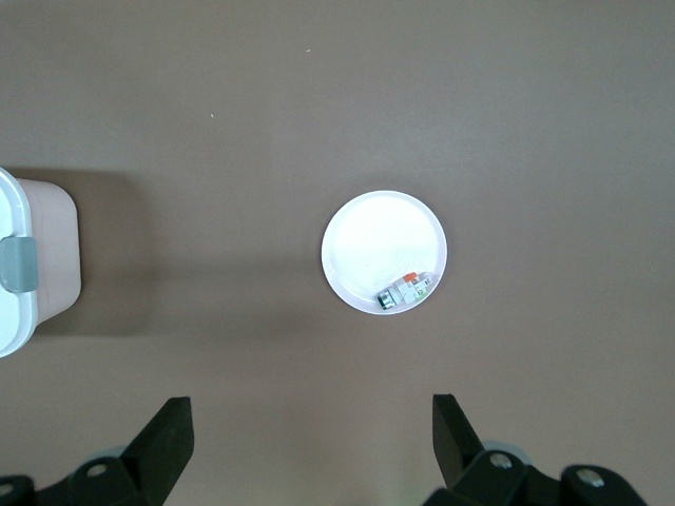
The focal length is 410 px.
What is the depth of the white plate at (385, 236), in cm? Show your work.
Real size: about 18.4 cm
Edges: (322, 253), (446, 253)
Size in the image = 446 - 322 = 124 px
Depth = focal length * real size / size in the image = 410 * 18.4 / 124 = 60.8 cm
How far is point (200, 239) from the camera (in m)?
0.617
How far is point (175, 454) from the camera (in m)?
0.133
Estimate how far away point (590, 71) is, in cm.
57.7
